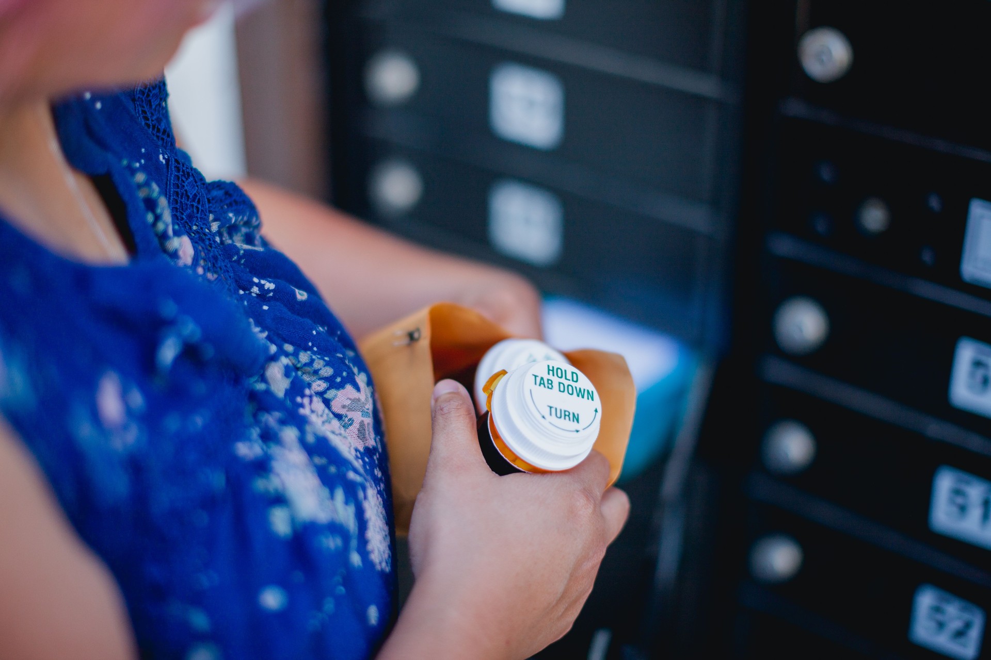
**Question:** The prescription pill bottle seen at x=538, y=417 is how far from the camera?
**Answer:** 422 millimetres

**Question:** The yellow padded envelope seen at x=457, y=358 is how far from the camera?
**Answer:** 508 millimetres

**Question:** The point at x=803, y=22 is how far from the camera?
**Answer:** 640 millimetres

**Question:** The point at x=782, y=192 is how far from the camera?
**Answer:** 691 millimetres

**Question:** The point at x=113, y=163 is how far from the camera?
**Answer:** 394 millimetres

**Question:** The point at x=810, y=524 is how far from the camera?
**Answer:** 745 millimetres

